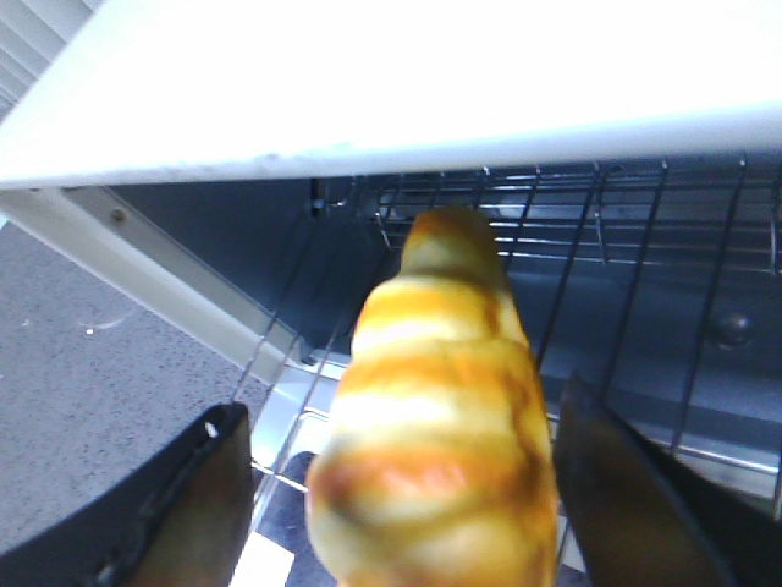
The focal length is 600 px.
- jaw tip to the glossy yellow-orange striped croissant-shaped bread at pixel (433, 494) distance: 1.9 cm
